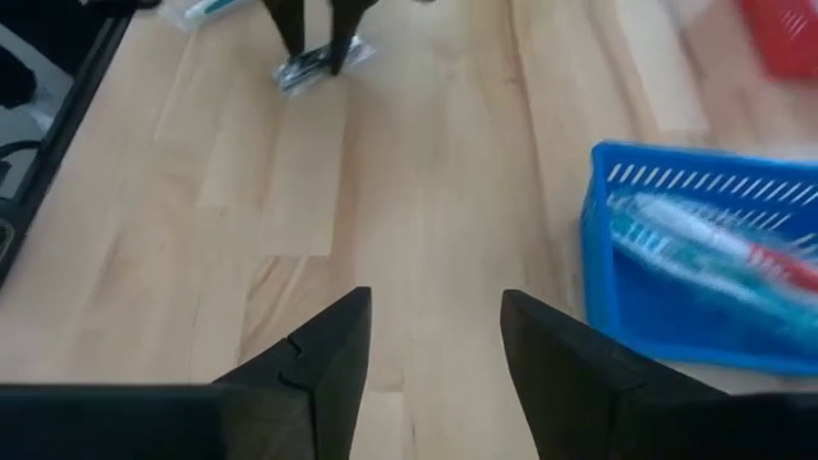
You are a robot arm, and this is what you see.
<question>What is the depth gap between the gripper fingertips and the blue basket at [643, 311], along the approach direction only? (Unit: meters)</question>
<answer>About 0.11 meters</answer>
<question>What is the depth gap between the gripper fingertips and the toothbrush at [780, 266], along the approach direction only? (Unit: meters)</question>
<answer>About 0.08 meters</answer>
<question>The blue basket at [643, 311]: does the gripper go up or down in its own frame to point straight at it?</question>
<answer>Down</answer>
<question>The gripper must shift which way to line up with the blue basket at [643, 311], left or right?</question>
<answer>Right</answer>
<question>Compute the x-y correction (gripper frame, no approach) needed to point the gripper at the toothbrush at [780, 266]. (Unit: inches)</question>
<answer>Right by 6 inches / down by 1 inch</answer>
